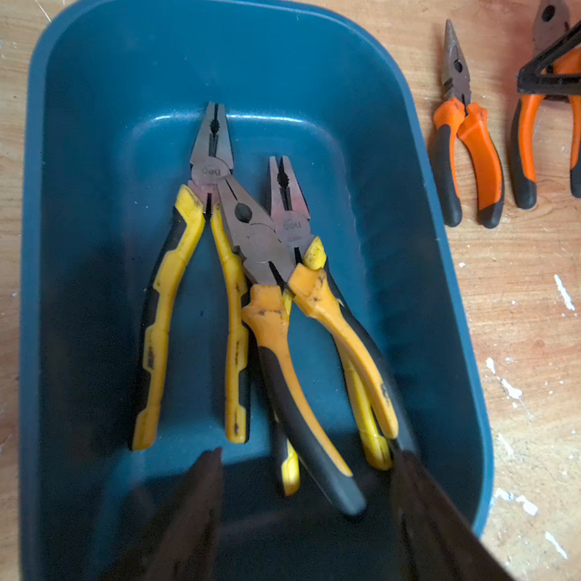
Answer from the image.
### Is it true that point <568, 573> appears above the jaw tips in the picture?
no

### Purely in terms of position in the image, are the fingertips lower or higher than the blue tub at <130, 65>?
lower

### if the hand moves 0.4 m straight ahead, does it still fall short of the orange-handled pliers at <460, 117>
no

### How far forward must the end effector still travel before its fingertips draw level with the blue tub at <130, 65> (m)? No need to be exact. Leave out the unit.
0.12

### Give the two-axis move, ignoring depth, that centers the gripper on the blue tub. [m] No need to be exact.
0.08 to the left and 0.10 up

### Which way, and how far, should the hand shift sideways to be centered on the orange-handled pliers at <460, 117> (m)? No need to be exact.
0.11 to the right

